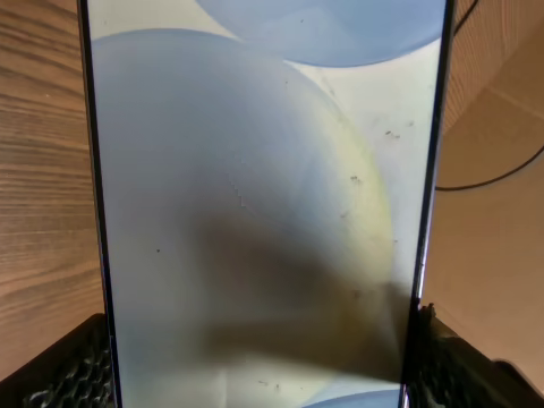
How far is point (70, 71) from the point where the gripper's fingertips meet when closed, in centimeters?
13.9

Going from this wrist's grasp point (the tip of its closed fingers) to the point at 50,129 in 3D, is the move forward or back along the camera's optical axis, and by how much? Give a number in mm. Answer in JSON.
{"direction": "forward", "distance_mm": 73}

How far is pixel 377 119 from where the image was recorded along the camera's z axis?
0.08 meters

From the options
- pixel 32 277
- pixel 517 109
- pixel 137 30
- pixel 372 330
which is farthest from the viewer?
pixel 517 109

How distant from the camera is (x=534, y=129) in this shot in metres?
0.69

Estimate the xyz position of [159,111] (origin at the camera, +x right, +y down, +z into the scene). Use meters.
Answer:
(-0.023, -0.019, 0.075)

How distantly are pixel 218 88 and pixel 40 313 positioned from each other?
0.25m

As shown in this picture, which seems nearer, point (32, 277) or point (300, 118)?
point (300, 118)

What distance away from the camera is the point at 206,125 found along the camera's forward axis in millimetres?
77

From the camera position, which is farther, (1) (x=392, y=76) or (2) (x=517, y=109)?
(2) (x=517, y=109)

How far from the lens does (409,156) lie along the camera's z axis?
0.08m

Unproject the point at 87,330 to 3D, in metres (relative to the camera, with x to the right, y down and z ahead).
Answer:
(-0.041, 0.028, 0.078)

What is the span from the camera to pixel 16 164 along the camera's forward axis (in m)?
0.17

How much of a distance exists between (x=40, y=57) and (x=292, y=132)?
128mm

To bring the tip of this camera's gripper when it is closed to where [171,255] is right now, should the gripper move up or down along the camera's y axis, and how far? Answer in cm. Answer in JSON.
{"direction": "up", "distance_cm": 2.2}

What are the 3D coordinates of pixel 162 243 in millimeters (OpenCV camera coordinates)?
(-25, 9, 82)

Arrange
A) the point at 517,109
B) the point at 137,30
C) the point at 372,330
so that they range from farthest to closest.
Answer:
the point at 517,109 → the point at 372,330 → the point at 137,30

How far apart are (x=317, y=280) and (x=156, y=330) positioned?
41 millimetres

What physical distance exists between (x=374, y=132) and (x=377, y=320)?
45mm

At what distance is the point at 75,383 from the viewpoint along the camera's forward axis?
2.76 inches

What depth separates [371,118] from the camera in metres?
0.08

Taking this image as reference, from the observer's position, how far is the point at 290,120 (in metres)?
0.08

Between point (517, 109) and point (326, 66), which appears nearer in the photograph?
point (326, 66)

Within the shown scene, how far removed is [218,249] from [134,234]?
0.02 meters

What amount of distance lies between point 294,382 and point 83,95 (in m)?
0.16

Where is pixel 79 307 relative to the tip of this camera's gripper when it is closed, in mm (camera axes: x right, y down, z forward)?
(-144, 48, 184)

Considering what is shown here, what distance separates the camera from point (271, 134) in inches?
3.09
